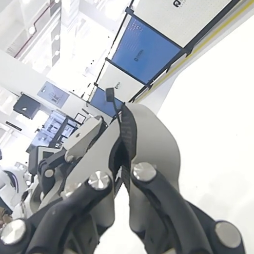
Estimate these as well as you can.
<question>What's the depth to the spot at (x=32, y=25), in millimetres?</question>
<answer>6859mm</answer>
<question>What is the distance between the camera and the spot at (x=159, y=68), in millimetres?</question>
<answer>3609mm</answer>
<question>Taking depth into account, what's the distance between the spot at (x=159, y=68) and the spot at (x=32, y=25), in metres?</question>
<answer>5.311m</answer>
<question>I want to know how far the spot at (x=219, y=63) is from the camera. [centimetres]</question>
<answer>46.6cm</answer>
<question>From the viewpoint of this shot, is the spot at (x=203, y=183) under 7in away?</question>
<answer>No</answer>
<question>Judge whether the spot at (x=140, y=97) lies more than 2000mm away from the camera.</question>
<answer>Yes</answer>
